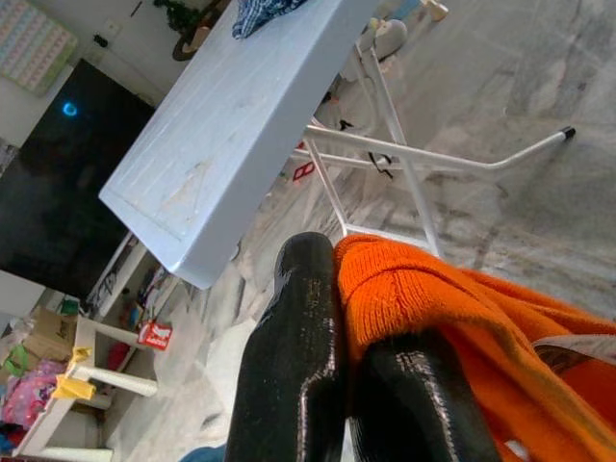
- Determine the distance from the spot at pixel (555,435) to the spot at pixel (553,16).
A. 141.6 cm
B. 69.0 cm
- A. 141.6 cm
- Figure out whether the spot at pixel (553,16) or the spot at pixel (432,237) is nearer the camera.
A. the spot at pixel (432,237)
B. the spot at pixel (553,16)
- A. the spot at pixel (432,237)
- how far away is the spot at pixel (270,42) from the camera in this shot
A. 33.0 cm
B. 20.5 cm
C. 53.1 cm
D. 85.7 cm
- C. 53.1 cm
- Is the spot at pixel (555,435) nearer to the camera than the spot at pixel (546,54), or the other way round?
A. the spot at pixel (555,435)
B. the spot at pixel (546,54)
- A. the spot at pixel (555,435)
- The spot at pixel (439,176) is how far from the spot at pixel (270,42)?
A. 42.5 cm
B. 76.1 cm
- B. 76.1 cm
